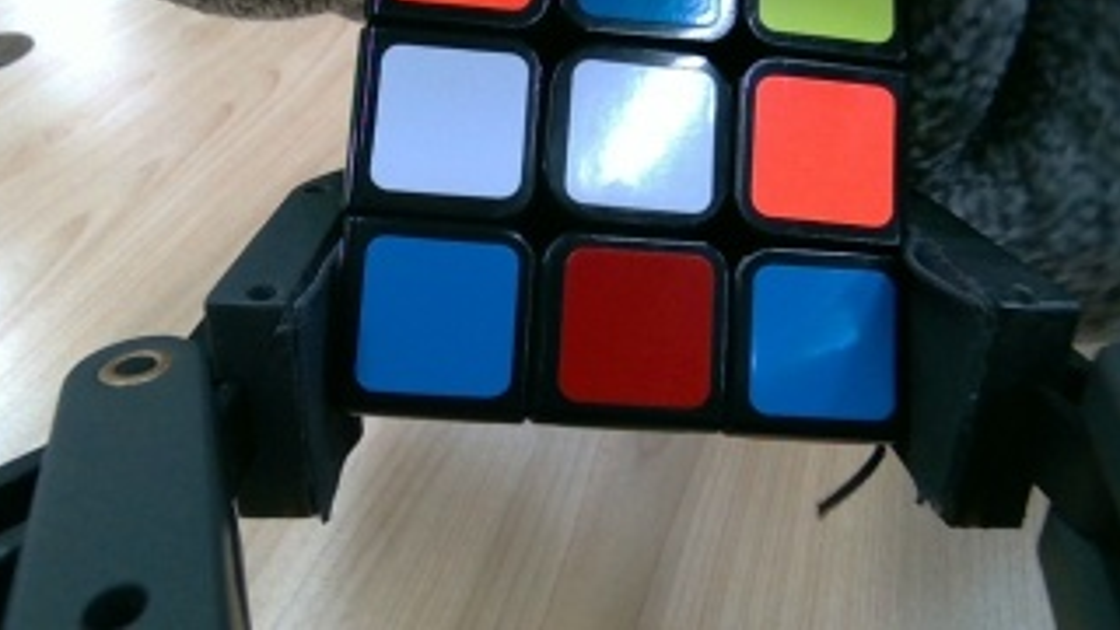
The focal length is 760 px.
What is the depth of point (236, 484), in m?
0.075
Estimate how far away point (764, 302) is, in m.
0.085
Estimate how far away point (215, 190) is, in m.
0.293
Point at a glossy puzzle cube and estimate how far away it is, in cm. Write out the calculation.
Location: (621, 243)
Edges: (353, 136), (898, 166)
Span in pixels = √((898 - 353)² + (166 - 136)²) = 546 px
Real span ≈ 6.2 cm
Depth = focal length × real span / span in pixels = 760 × 6.2 / 546 = 8.6 cm
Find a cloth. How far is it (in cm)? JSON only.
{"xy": [1076, 173], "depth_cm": 11.3}
